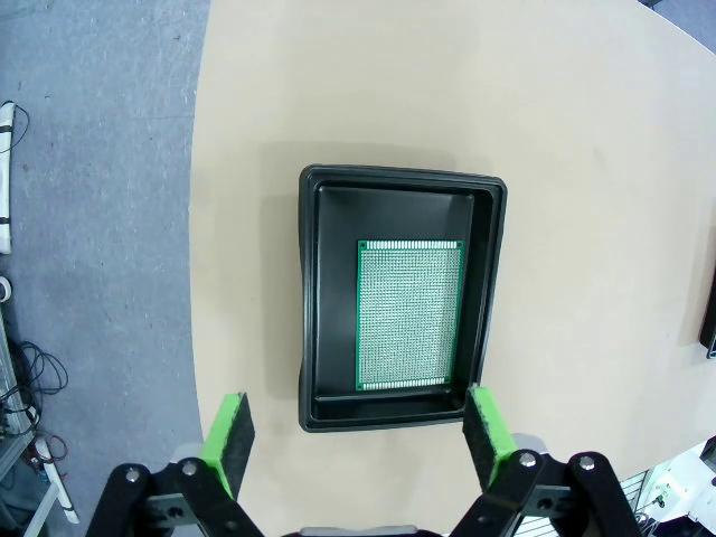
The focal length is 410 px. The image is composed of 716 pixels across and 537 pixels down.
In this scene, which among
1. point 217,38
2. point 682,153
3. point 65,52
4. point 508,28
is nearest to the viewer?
point 217,38

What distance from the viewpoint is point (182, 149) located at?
1039 mm

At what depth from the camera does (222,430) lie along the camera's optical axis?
0.115 meters

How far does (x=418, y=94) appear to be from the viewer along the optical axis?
26.5cm

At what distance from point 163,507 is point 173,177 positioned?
1128mm

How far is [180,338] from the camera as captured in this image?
117.2 centimetres

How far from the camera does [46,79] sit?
2.900ft

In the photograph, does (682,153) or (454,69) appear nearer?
(454,69)

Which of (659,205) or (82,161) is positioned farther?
(82,161)

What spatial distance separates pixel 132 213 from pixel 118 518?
1.175m

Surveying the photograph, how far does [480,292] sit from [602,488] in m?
0.206

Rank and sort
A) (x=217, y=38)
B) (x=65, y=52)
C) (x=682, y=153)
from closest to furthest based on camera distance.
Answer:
(x=217, y=38) → (x=682, y=153) → (x=65, y=52)

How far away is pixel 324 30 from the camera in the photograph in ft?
0.797

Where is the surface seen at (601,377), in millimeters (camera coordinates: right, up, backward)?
(257, -110, -366)

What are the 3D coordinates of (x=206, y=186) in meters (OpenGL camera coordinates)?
(-0.103, 0.059, -0.255)

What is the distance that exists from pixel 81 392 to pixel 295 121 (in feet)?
4.583

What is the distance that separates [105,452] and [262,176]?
1512 mm

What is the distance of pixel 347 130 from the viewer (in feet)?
0.862

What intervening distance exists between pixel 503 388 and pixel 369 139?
244 mm

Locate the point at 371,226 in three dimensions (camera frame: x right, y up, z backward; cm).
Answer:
(0.9, 3.3, -27.8)

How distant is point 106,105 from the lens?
95.8cm

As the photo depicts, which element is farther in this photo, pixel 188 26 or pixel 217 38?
pixel 188 26

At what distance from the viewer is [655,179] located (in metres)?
0.322
